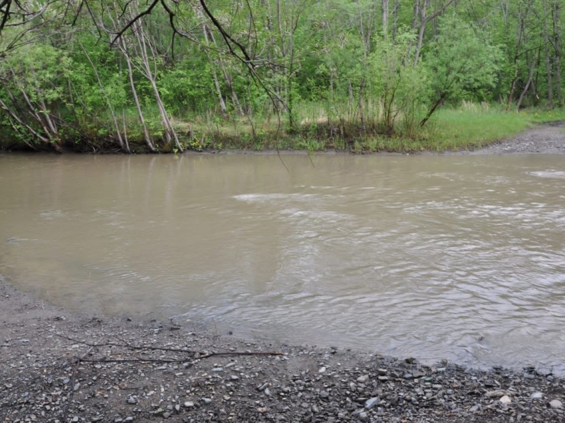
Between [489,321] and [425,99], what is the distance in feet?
53.8

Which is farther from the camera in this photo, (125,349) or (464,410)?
(125,349)

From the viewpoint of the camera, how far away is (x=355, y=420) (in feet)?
11.8

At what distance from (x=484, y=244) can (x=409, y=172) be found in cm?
774

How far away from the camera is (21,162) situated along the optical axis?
805 inches

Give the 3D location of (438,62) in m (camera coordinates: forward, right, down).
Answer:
(20.92, 6.46, -6.20)

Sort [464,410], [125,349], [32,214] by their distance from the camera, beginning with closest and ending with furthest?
[464,410] → [125,349] → [32,214]

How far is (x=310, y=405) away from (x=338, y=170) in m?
13.7

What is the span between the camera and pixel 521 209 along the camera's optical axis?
36.3ft

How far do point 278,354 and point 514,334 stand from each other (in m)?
2.56

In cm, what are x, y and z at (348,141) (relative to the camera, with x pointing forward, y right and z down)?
(2153, 282, -300)

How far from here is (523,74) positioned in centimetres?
3556

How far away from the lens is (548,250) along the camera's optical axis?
827 cm

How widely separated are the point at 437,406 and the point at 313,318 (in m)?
2.23

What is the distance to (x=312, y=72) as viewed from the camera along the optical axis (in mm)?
26453

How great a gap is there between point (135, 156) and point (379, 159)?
33.7ft

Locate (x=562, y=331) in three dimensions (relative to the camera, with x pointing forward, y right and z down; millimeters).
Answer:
(5371, 2980, 1280)

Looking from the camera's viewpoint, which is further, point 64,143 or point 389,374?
point 64,143

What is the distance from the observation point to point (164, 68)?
82.0 ft

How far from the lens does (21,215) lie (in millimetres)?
11297

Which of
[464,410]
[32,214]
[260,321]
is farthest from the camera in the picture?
[32,214]

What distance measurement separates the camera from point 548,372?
4.43m
